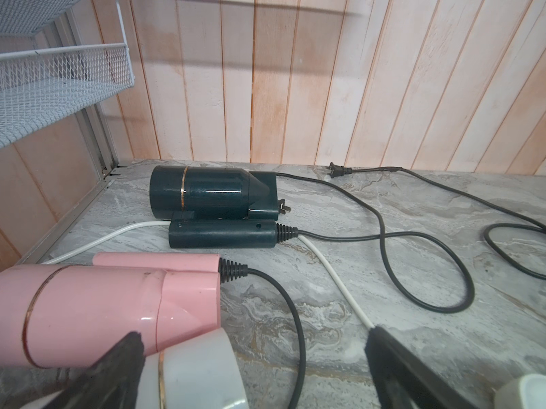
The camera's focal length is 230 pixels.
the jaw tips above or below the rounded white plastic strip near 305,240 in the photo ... Below.
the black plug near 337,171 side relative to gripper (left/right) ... Right.
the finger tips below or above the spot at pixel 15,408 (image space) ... Above.
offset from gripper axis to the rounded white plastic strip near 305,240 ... 6 centimetres right and 7 centimetres down.
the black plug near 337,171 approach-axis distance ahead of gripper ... 33 centimetres.
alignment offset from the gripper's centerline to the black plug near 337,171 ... 15 centimetres right and 4 centimetres down.
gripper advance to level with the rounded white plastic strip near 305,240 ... 17 centimetres.
